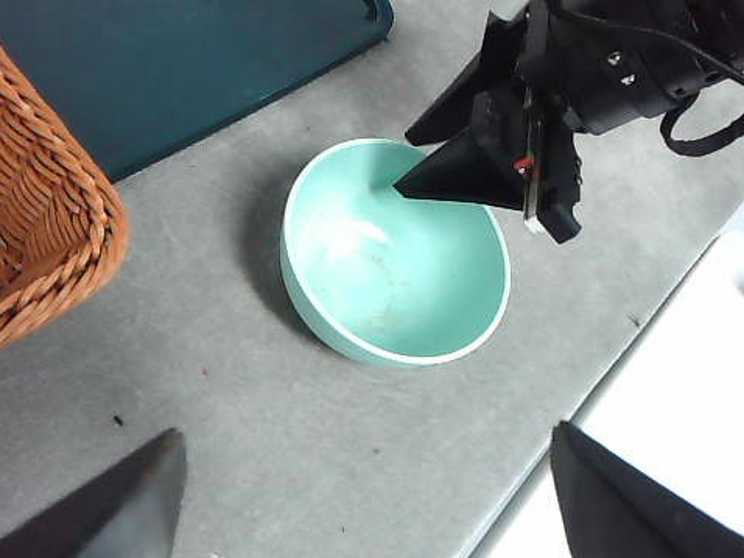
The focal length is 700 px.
The distance from the fingertips to the dark tray near column 143, row 17 is 13.8 in.
